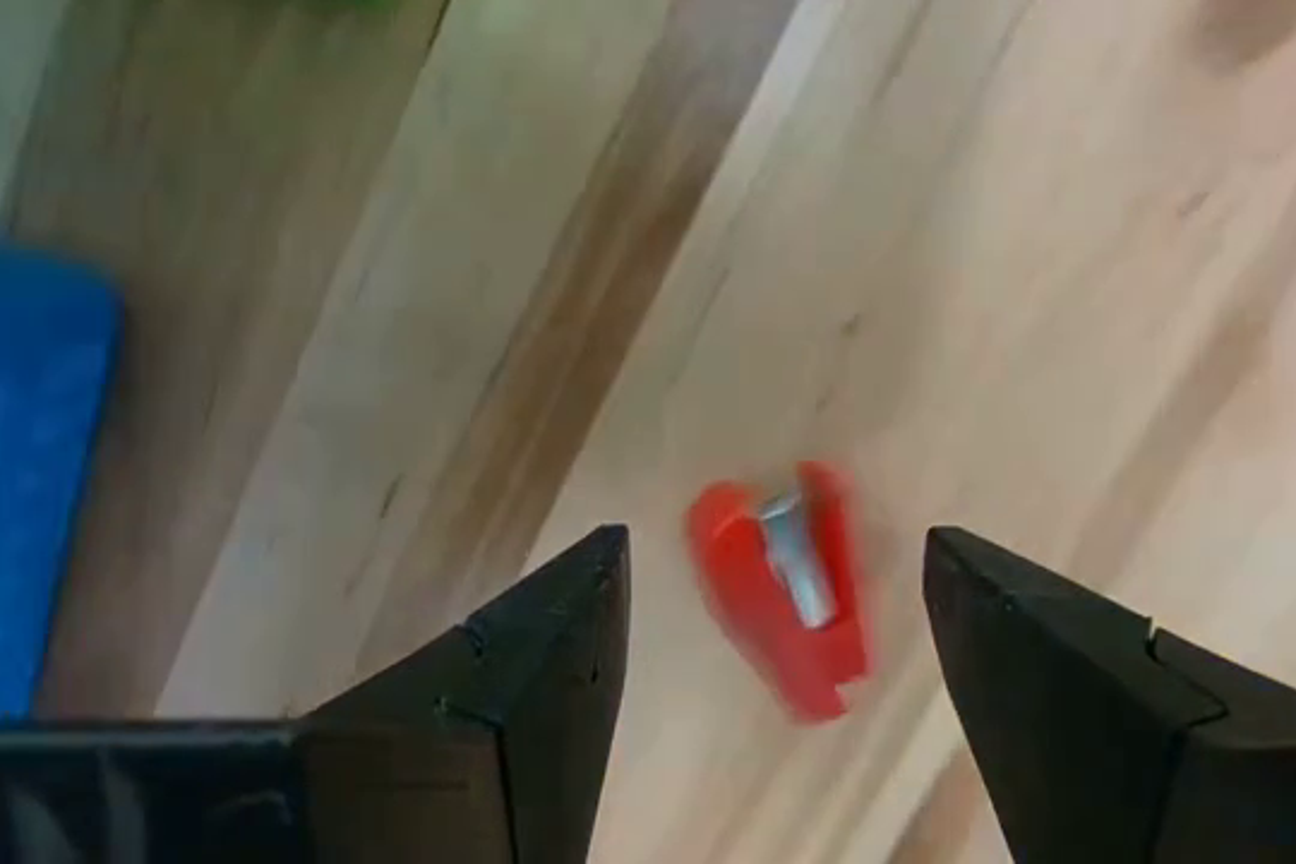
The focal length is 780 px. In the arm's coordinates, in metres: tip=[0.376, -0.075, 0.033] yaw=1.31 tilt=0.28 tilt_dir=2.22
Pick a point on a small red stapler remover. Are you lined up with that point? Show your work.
Small red stapler remover: at (771, 589)
Spot straight below the gripper: (762, 555)
Gap right in the picture: about 0.002 m
Gap up in the picture: about -0.006 m
Picture right, in the arm's axes = (cos(yaw), sin(yaw)) = (cos(1.31), sin(1.31)) = (0.258, 0.966)
Picture up, in the arm's axes = (-sin(yaw), cos(yaw)) = (-0.966, 0.258)
Move = gap right * picture right + gap up * picture up = 0.002 * (0.258, 0.966) + (-0.006) * (-0.966, 0.258) = (0.006, 0.000) m
Goal = tip + move = (0.376, -0.075) + (0.006, 0.000) = (0.382, -0.075) m
Distance to move = sqrt(0.006^2 + 0.000^2) = 0.006 m
Lined up (within 0.02 m)? 0.006 < 0.02, so yes
